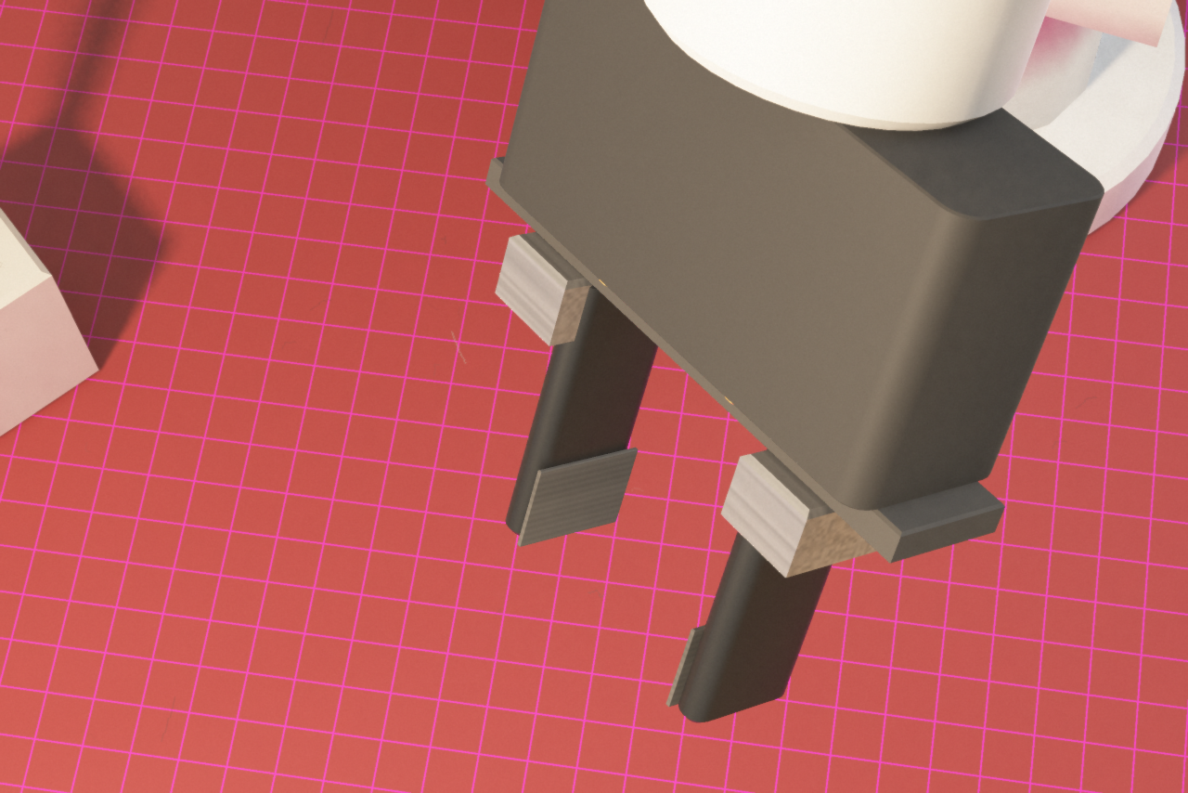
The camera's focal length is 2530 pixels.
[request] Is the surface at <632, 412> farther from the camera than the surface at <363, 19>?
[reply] No
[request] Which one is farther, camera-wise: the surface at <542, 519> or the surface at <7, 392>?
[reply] The surface at <7, 392>
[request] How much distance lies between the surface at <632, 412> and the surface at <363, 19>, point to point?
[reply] Approximately 46.2 cm
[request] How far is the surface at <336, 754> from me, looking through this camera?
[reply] Approximately 77.5 cm
